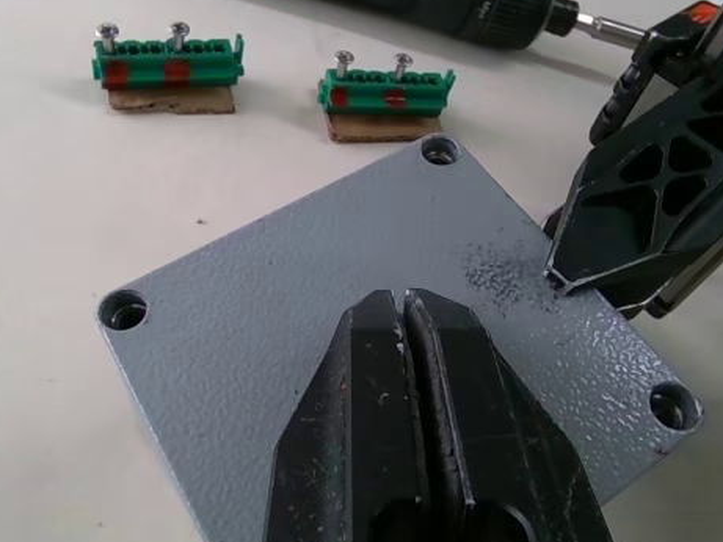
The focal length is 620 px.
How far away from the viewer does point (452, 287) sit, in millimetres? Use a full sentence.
The distance from the camera to point (452, 287) is 116 mm.
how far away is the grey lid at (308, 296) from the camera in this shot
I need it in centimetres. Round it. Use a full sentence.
The camera sees the grey lid at (308, 296) at a depth of 11 cm.
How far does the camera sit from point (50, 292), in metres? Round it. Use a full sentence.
The distance from the camera to point (50, 292) is 0.16 m.
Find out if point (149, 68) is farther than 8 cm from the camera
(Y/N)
Y
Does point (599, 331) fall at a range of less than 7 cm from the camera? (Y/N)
N
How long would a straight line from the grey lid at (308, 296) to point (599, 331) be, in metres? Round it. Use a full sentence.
The Euclidean distance from the grey lid at (308, 296) to point (599, 331) measures 0.05 m.
